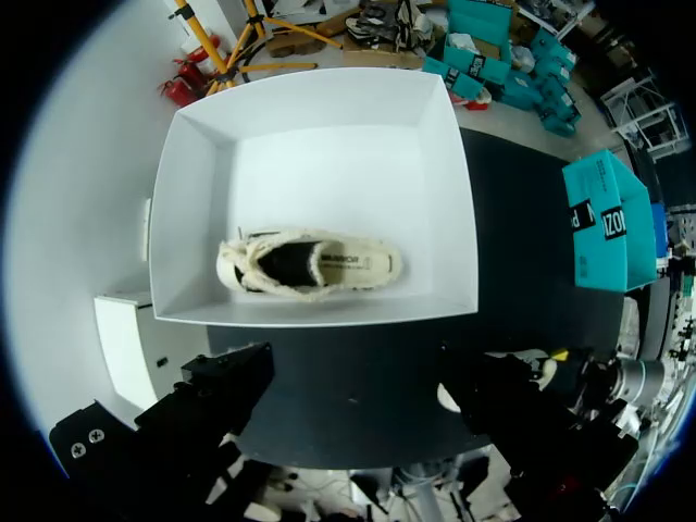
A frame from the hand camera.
(1) How far from the spot at pixel (494, 121) is the spot at pixel (334, 92), in cm?
Solution: around 135.0 centimeters
(2) How far from the spot at pixel (483, 124) is the spot at pixel (393, 79), in cm?
Solution: around 122.9 centimeters
(3) How far from the spot at pixel (318, 204) is the spot at pixel (510, 131), in cm?
Solution: around 145.7 centimeters
(4) distance from camera to the spot at pixel (494, 121), in cm?
Solution: around 101.2 centimeters
(5) I need to know which of the spot at pixel (334, 92) and the spot at pixel (510, 131) is farther from the camera.
Solution: the spot at pixel (510, 131)
(6) Give the depth of the spot at pixel (483, 124) relative to the camera. In cm, please.
Solution: around 101.1 centimeters
(7) How far away from the viewer does the spot at pixel (393, 79) sit, in cm?
Solution: around 21.8 centimeters
(8) Estimate the camera's range to the spot at pixel (184, 152). In cm, please.
Solution: around 24.5 centimeters
